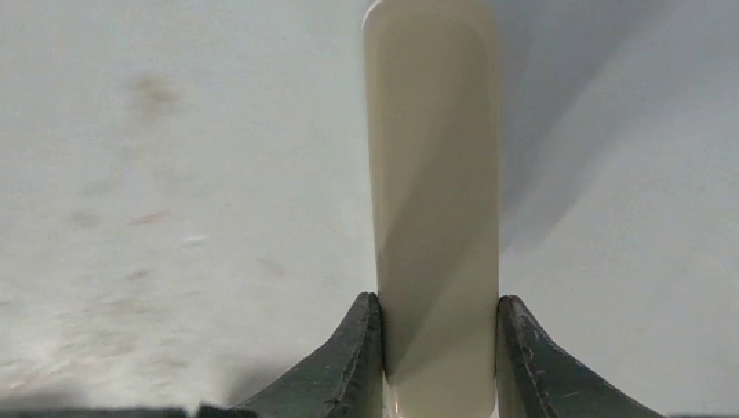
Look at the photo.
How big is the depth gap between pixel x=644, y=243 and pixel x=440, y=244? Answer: It's 5.1 cm deeper.
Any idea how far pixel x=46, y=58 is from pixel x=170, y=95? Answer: They're about 2.9 cm apart.
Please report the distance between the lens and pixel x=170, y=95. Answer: Maybe 16.1 cm.
